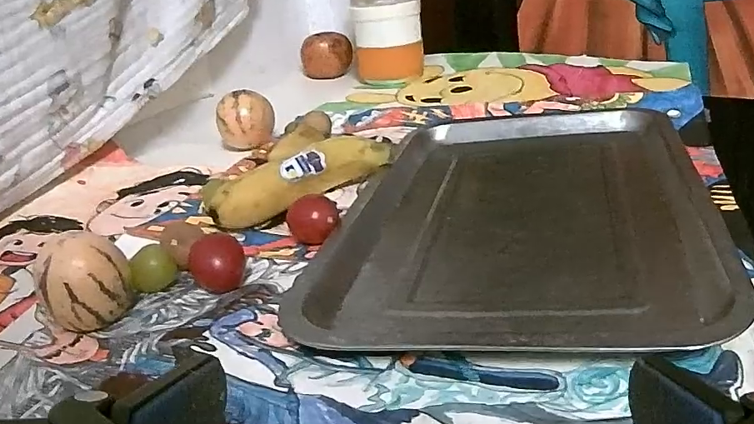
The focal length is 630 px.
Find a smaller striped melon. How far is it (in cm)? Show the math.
Pixel: (245, 118)
Endpoints: (215, 120), (275, 120)
Size in pixels = 275 − 215 = 60 px
Real size ≈ 5.2 cm
Distance = focal length × real size / size in pixels = 630 × 5.2 / 60 = 54.6 cm
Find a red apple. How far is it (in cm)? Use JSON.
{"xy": [327, 55], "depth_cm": 73.3}
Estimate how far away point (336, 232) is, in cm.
33.1
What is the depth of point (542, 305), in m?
0.267
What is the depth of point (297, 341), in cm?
24.1
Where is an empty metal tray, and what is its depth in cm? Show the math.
Pixel: (529, 236)
Endpoints: (321, 248), (727, 228)
Size in pixels = √((727 − 321)² + (248 − 228)²) = 406 px
Real size ≈ 20.3 cm
Distance = focal length × real size / size in pixels = 630 × 20.3 / 406 = 31.5 cm
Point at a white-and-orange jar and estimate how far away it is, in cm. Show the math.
Pixel: (388, 33)
Endpoints: (351, 37), (420, 32)
Size in pixels = √((420 − 351)² + (37 − 32)²) = 69 px
Real size ≈ 7.8 cm
Distance = focal length × real size / size in pixels = 630 × 7.8 / 69 = 71.2 cm
